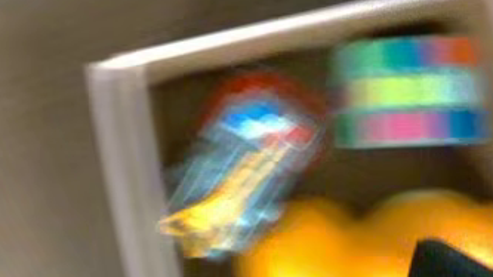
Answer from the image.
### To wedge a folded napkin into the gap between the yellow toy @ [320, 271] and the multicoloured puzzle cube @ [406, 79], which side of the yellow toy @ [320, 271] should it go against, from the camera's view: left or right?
Right

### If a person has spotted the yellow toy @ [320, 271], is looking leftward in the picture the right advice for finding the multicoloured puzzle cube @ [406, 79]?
No

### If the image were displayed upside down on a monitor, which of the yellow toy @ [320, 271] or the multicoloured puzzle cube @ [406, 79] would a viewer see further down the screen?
The multicoloured puzzle cube

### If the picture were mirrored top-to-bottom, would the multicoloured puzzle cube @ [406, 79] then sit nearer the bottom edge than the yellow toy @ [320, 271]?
Yes

